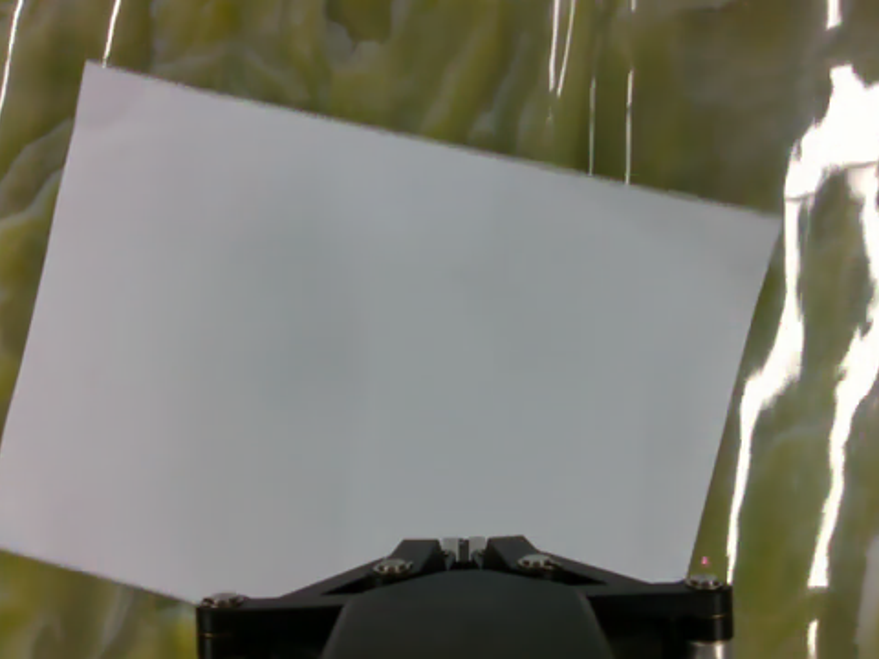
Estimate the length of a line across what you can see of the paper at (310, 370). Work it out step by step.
Physical size: about 30.0 cm
Edges: (36, 309), (713, 461)
Size in the image = sqrt((713 - 36)^2 + (461 - 309)^2) = 694 px
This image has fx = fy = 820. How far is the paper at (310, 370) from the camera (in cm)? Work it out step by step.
Distance from the camera = focal length * physical size / size in the image = 820 * 30.0 / 694 = 35.4 cm
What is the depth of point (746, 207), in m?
0.343
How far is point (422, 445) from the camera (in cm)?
35.1
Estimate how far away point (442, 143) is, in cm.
35.4
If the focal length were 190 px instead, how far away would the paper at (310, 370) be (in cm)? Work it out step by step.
Distance from the camera = focal length * physical size / size in the image = 190 * 30.0 / 694 = 8.2 cm
